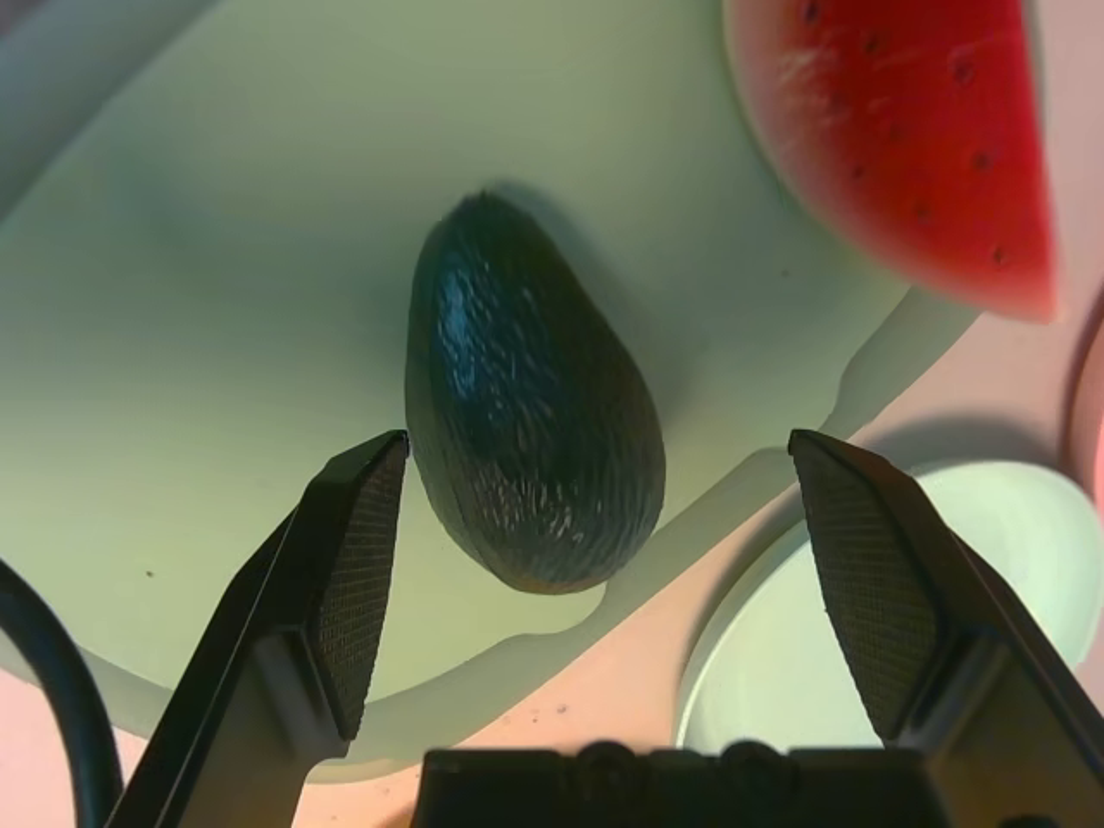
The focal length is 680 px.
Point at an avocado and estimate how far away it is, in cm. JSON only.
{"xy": [530, 409], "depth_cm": 14.4}
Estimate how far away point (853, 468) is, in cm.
10.6
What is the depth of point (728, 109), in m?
0.166
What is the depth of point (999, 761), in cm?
7.6
